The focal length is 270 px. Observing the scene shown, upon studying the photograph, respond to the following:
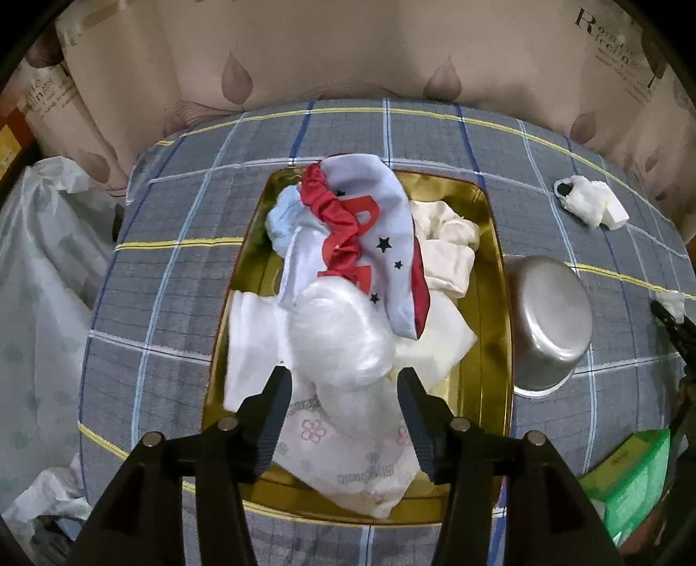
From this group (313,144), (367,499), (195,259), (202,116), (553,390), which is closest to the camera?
(367,499)

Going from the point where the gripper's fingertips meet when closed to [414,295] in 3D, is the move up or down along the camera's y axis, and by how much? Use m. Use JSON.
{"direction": "up", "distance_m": 0.037}

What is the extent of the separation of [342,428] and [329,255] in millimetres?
100

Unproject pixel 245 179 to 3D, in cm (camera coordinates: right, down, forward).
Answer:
(-10.8, -13.2, 25.8)

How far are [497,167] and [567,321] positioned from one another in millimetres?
206

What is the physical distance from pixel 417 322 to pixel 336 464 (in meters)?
0.097

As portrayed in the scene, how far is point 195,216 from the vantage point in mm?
245

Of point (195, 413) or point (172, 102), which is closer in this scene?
point (195, 413)

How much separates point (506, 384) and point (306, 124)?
349mm

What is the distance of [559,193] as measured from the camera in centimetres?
23.9

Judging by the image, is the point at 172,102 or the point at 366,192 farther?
the point at 172,102

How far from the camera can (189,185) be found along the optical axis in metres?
0.265

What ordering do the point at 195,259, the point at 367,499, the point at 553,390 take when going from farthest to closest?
1. the point at 195,259
2. the point at 553,390
3. the point at 367,499

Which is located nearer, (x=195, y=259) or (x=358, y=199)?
(x=358, y=199)

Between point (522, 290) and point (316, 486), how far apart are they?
191 mm

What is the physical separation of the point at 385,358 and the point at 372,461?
6.7 centimetres

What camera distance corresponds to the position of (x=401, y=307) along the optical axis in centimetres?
13.5

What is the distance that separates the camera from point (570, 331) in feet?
0.471

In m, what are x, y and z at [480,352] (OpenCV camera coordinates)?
(0.101, 0.039, 0.175)

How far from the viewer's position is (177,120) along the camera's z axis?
1.033 feet

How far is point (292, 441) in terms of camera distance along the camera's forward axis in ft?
0.467

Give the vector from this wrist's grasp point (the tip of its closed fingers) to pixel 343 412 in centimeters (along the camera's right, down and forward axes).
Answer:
(0.0, 2.5, 0.4)

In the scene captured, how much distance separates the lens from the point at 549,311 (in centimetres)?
15.0

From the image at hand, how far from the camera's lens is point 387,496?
131mm

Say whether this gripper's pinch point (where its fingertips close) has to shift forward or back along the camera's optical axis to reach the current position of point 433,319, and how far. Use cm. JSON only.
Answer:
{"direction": "forward", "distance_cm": 3.0}

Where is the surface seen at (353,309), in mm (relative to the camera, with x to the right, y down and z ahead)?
(5, 5, 134)

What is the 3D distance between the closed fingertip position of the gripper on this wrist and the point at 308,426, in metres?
0.044
